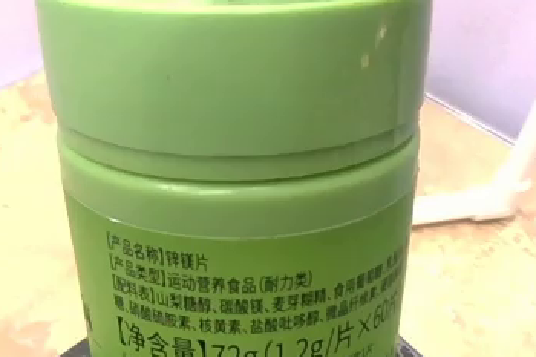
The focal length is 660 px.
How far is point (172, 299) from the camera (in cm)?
7.9
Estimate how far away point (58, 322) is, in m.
0.512
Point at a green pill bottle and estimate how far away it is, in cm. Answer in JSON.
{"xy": [235, 58], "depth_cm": 6.4}
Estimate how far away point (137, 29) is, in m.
0.064
